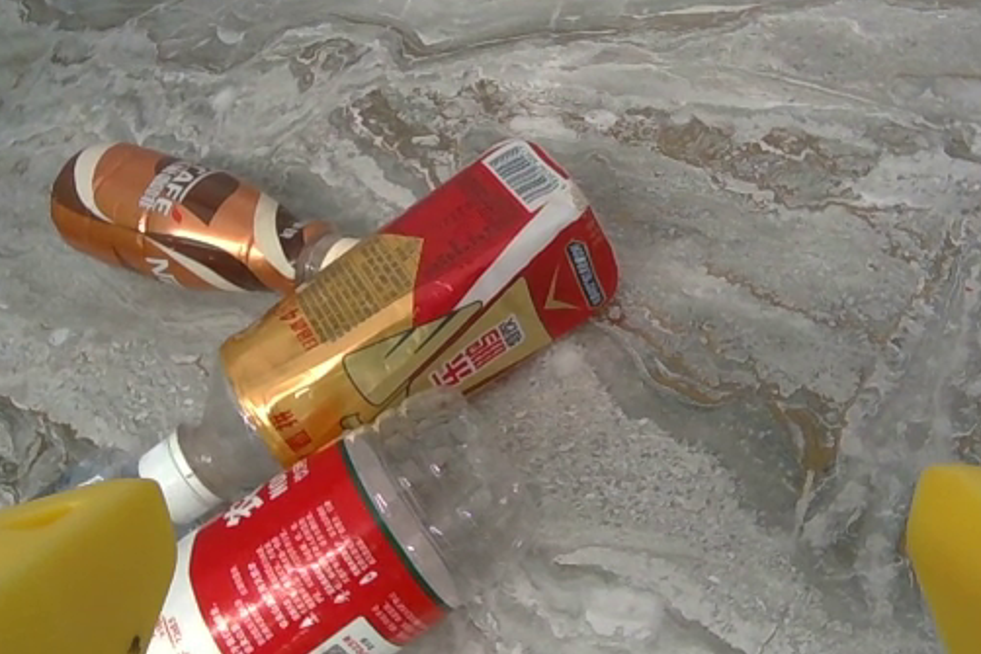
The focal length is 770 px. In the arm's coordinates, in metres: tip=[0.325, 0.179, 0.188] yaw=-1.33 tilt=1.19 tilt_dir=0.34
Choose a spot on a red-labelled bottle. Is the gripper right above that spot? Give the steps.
Red-labelled bottle: at (305, 563)
Spot straight below the gripper: below the image
Gap right in the image ~ -0.095 m
Gap up in the image ~ 0.037 m
Image right, in the arm's axes = (cos(yaw), sin(yaw)) = (cos(-1.33), sin(-1.33)) = (0.238, -0.971)
Image up, in the arm's axes = (-sin(yaw), cos(yaw)) = (0.971, 0.238)
Move = gap right * image right + gap up * image up = -0.095 * (0.238, -0.971) + 0.037 * (0.971, 0.238) = (0.013, 0.101) m
Target = tip + move = (0.325, 0.179) + (0.013, 0.101) = (0.338, 0.280) m
Distance to move = sqrt(0.013**2 + 0.101**2) = 0.102 m
Lined up (within 0.02 m)? 0.102 >= 0.02, so no
